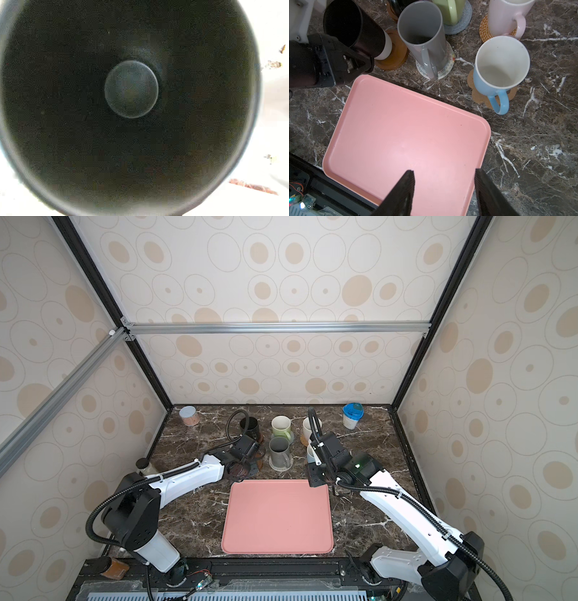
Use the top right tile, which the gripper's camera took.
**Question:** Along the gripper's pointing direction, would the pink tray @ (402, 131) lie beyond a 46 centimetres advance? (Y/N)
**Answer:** N.

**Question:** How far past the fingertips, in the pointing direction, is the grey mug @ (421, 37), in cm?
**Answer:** 26.3 centimetres along the approach axis.

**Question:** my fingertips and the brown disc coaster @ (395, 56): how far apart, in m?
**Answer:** approx 0.327 metres

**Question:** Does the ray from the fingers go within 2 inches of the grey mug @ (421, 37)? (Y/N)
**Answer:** N.

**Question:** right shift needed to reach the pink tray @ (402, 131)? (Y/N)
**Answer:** N.

